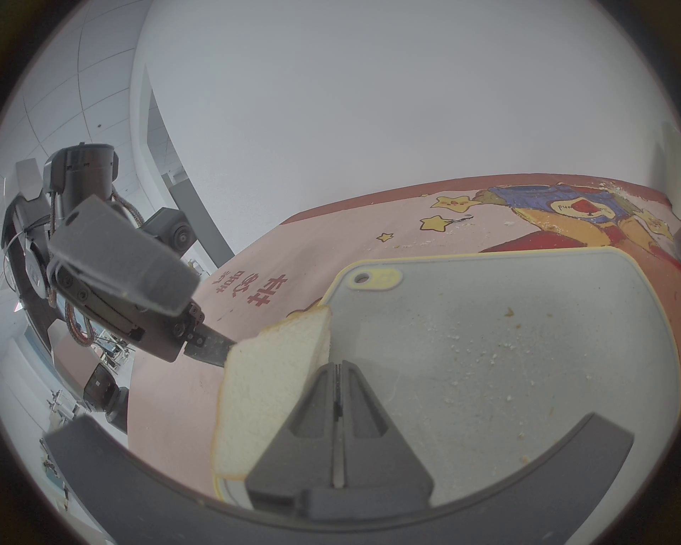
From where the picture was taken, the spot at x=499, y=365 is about 6.1 cm away.
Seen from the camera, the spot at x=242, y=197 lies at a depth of 72.7 cm.
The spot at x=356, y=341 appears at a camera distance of 10.7 cm.
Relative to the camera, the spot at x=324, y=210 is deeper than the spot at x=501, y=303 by 37.3 cm.
